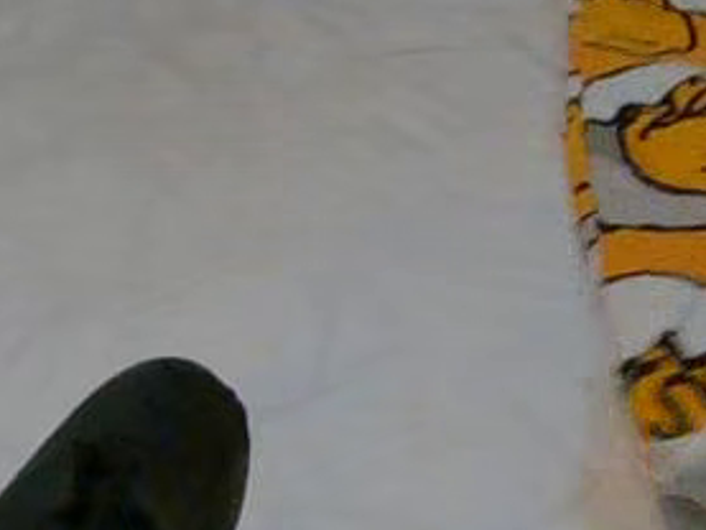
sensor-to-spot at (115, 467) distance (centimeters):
8.3
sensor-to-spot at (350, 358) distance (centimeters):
46.9
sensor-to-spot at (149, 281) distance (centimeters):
54.9
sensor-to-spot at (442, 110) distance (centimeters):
69.2
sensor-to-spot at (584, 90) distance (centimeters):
65.7
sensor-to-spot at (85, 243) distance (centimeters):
59.3
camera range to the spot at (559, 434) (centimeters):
40.0
